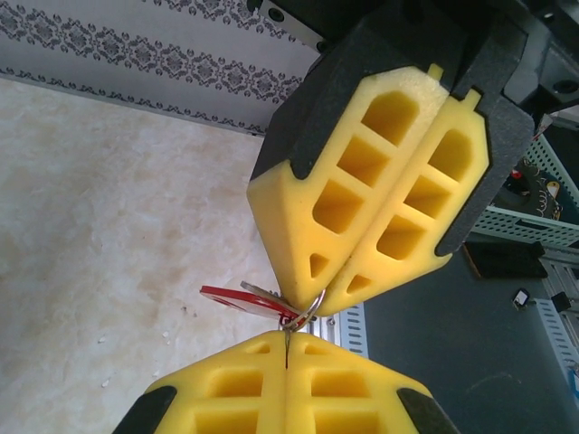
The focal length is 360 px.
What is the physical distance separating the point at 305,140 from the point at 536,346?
26.80 inches

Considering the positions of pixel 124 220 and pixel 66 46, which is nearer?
pixel 124 220

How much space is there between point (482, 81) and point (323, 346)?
71 millimetres

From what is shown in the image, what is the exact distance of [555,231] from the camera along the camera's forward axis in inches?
26.25

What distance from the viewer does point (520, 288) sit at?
0.64 meters

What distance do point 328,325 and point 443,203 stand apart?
448 millimetres

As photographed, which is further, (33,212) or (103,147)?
(103,147)

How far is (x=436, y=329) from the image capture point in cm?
54.8

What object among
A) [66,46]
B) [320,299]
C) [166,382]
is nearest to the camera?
[166,382]

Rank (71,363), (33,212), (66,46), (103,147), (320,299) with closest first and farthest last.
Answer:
1. (320,299)
2. (71,363)
3. (33,212)
4. (103,147)
5. (66,46)

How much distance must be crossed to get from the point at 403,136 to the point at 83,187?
1.903 ft

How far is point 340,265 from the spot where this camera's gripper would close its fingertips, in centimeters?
2.7

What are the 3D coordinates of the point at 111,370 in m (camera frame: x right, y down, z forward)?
(-0.199, 0.174, 0.409)

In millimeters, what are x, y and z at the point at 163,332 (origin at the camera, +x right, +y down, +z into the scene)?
(-152, 142, 449)

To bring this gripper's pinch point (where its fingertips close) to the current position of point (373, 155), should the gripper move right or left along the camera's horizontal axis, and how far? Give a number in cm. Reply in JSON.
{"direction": "right", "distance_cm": 2.0}

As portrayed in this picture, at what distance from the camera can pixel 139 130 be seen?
0.66m

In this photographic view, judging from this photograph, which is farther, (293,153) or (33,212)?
(33,212)

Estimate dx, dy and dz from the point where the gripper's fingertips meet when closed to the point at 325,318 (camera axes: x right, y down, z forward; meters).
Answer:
(0.060, 0.108, 0.421)

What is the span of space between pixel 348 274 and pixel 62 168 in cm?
60.9

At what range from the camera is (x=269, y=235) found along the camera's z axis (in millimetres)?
99

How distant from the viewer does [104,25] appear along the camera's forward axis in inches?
25.29

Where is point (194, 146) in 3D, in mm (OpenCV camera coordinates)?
(-165, -137, 665)

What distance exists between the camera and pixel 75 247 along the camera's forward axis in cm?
49.0

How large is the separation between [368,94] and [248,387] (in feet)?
0.22

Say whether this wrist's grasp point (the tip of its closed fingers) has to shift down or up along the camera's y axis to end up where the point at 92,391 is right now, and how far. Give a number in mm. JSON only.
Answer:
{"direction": "down", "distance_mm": 157}

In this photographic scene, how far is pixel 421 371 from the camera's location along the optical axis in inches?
19.76

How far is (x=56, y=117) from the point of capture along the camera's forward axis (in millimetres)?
627
